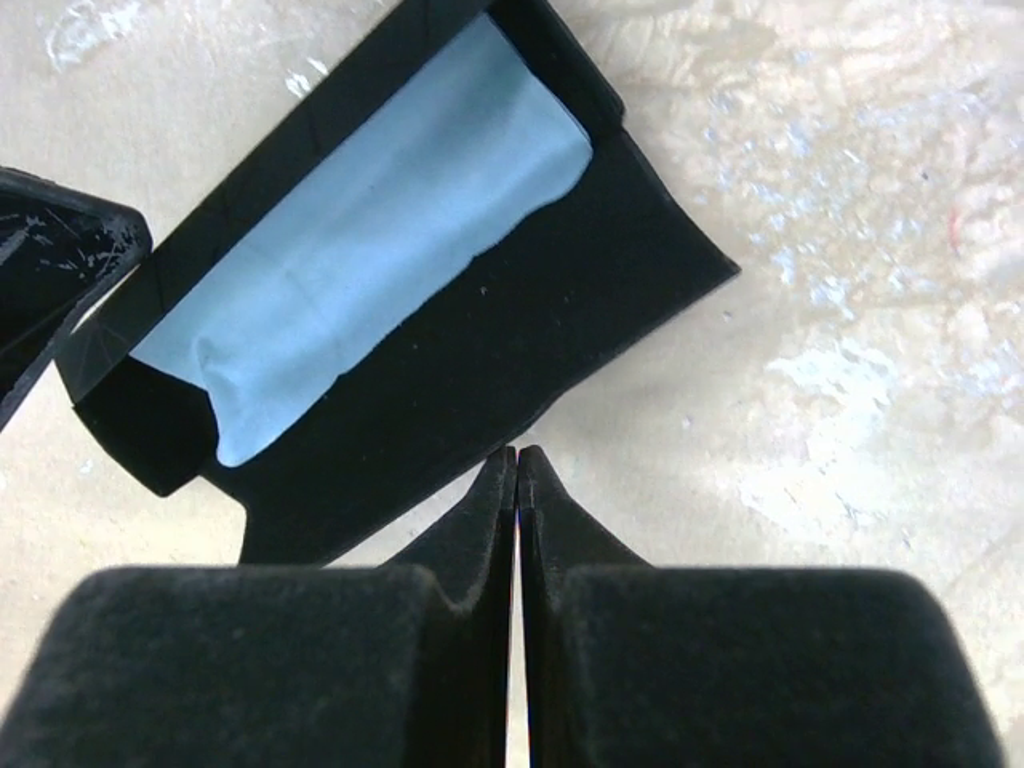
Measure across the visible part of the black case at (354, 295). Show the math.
Actual span ~ 17.1 cm
Opposite edges: (124, 466), (620, 100)
Span in the image = sqrt((620 - 124)**2 + (466 - 100)**2) = 616 px
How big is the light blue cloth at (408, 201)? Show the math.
Actual span ~ 12.8 cm
Opposite edges: (195, 384), (543, 87)
Span in the image = sqrt((543 - 195)**2 + (384 - 87)**2) = 458 px
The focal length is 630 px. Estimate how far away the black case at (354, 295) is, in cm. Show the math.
Distance = focal length * actual span / span in the image = 630 * 17.1 / 616 = 17.5 cm
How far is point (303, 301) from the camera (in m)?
0.174
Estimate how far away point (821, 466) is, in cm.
17.8
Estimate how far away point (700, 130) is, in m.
0.161
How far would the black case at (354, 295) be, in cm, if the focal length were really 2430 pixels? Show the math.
Distance = focal length * actual span / span in the image = 2430 * 17.1 / 616 = 67.5 cm
